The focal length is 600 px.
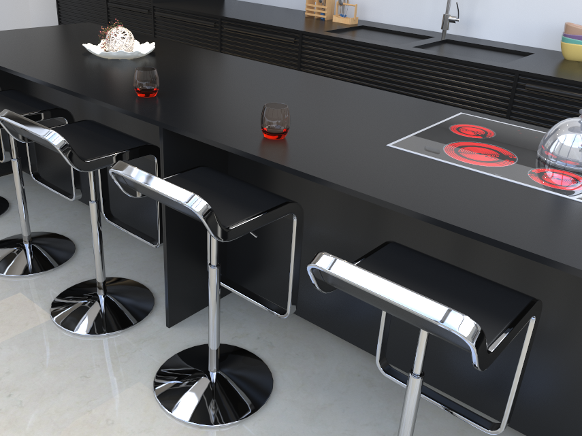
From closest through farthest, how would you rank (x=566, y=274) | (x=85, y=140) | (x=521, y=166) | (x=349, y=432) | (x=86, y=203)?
1. (x=566, y=274)
2. (x=521, y=166)
3. (x=349, y=432)
4. (x=85, y=140)
5. (x=86, y=203)

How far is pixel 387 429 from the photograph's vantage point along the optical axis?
2.01 metres

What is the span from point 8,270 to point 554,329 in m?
2.23

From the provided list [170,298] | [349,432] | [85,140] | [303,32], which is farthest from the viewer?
[303,32]

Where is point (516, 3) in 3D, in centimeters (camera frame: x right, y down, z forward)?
(143, -136, 383)

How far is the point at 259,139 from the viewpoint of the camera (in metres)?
1.94

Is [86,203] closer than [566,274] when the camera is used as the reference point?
No

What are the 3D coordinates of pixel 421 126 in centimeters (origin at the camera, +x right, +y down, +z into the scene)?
(46, -33, 216)

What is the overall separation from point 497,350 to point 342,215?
92cm

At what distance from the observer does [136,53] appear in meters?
2.86

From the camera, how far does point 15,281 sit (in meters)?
2.64

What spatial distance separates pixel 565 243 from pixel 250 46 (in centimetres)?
328

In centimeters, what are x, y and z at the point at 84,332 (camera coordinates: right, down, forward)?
(-80, 45, 233)

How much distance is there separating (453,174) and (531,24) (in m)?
2.56

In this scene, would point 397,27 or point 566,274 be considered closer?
point 566,274

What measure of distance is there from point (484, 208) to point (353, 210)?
0.57 m

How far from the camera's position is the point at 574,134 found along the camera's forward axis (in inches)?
72.5

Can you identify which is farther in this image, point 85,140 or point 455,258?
point 85,140

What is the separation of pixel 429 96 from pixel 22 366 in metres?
2.57

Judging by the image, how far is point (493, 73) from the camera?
325 cm

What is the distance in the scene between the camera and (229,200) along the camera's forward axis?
1.78 metres

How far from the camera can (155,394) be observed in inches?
81.2

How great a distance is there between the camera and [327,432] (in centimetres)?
198
